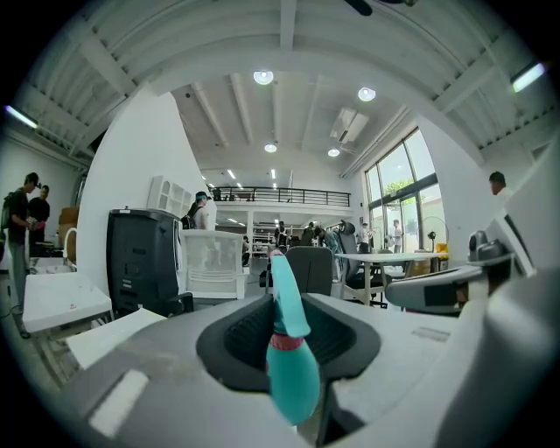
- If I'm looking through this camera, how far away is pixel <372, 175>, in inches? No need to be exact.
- Pixel <372, 175> sits about 186 inches away.
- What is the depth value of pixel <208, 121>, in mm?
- That's 4032 millimetres.
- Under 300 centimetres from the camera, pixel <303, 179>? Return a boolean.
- false
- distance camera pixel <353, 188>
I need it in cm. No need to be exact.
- It's about 547 centimetres away.
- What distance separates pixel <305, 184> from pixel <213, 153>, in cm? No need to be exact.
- Approximately 472 centimetres.
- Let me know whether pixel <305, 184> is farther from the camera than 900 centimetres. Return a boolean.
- false
